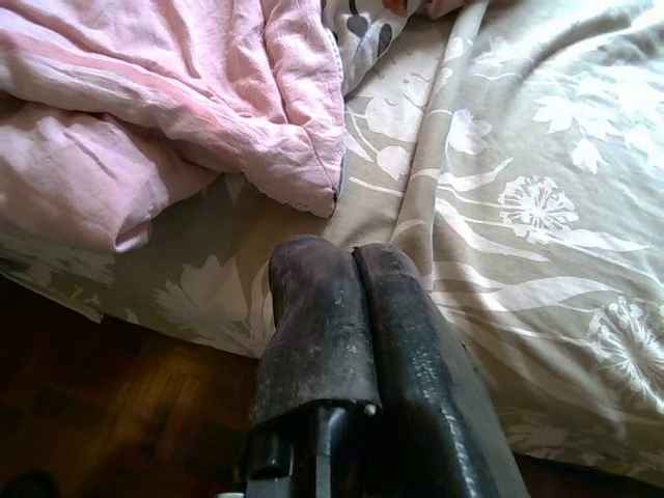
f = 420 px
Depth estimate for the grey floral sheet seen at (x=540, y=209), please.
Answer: 29.9 centimetres
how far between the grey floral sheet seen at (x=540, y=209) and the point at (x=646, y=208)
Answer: 8.6 centimetres
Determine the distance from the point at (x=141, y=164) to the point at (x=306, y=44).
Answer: 13.8 centimetres
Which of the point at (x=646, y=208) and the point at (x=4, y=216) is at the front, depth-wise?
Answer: the point at (x=4, y=216)
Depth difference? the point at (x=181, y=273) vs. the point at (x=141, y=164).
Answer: 7.7 centimetres
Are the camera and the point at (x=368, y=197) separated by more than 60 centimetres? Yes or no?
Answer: no
